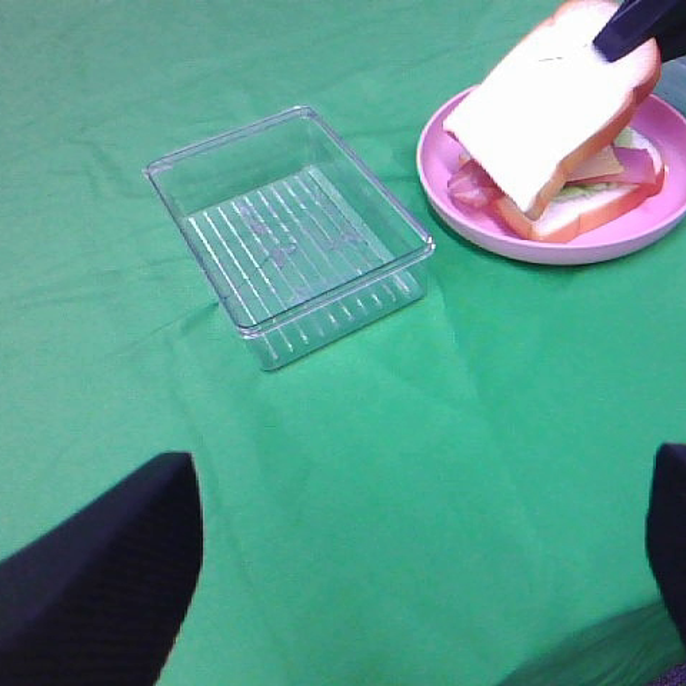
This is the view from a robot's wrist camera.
**How far in front of the end effector tip, along its axis, is the pink plate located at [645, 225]?
1. 70.4 centimetres
2. 38.8 centimetres**
2

**The pink plate - right of the hand or not?
1. No
2. Yes**
2

**16 centimetres forward along the gripper axis — would that still leave it short of the bread slice located at [553, 103]?
1. No
2. Yes**
2

**If the gripper were to line up with the bread slice located at [553, 103], would it shift left or right?
1. left
2. right**
2

